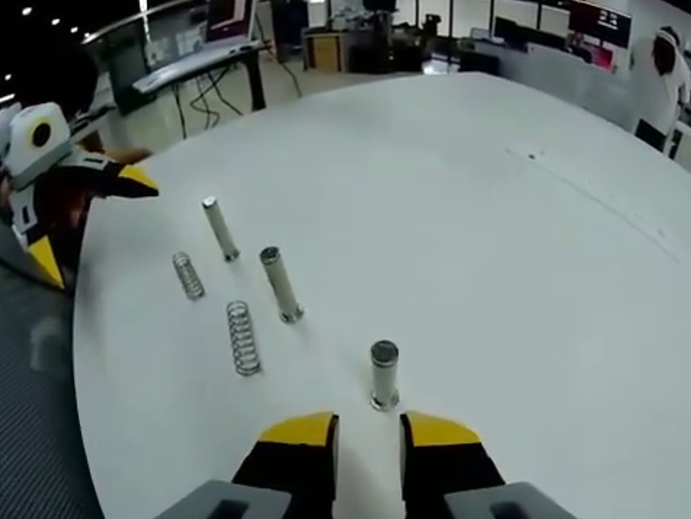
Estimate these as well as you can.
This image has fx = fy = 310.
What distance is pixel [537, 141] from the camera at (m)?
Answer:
Close to 0.426 meters.
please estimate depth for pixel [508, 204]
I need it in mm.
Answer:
It's 289 millimeters away.
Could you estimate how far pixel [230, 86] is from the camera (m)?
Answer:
It's about 3.174 meters away.
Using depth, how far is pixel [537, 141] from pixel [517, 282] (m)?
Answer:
Roughly 0.363 meters in a straight line.
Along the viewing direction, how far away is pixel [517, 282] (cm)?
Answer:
21.3 centimeters from the camera.
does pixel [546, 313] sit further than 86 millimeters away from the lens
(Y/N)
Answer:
Y.
